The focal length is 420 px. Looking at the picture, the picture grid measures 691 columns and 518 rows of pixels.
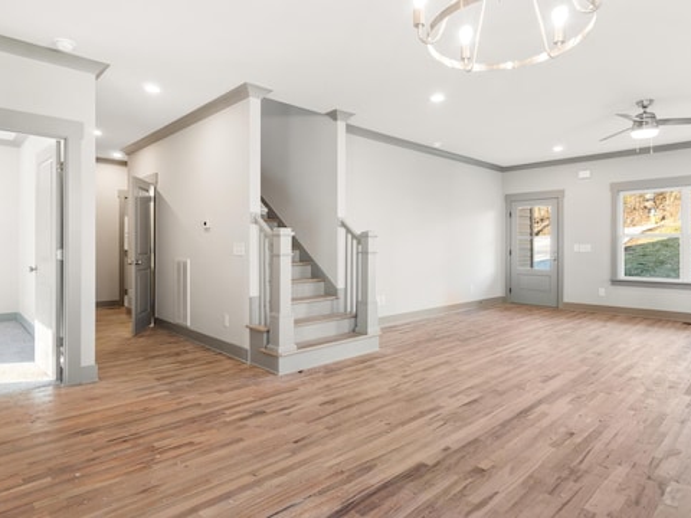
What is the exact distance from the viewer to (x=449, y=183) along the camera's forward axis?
277 inches

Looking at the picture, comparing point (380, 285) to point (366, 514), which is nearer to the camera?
point (366, 514)

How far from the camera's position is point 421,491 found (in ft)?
6.47

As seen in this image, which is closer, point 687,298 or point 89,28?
point 89,28

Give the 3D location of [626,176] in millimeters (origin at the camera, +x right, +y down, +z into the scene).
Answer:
(4655, -1367, 6890)

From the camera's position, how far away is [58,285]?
3.52 metres

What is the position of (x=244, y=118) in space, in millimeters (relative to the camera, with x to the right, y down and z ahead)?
(-991, -1377, 4186)

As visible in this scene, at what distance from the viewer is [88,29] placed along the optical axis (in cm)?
305

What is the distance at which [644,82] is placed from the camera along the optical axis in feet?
13.1

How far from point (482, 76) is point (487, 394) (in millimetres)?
2815

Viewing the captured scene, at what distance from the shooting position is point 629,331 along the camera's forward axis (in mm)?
5606

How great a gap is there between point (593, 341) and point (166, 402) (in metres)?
4.69

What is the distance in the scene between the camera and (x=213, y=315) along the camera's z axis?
468 centimetres

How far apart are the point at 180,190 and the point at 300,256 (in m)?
1.66

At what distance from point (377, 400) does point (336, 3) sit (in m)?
2.74

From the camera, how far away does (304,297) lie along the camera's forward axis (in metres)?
4.85

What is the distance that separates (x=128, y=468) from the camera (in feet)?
7.20

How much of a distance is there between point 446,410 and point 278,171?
3875 mm

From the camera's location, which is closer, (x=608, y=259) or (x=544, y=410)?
(x=544, y=410)

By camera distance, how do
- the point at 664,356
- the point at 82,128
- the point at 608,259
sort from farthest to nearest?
the point at 608,259, the point at 664,356, the point at 82,128

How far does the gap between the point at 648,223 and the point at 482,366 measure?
4854 mm

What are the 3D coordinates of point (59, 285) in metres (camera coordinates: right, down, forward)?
(-2.32, 0.22, 3.51)

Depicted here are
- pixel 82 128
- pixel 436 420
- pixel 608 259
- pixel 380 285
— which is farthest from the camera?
pixel 608 259
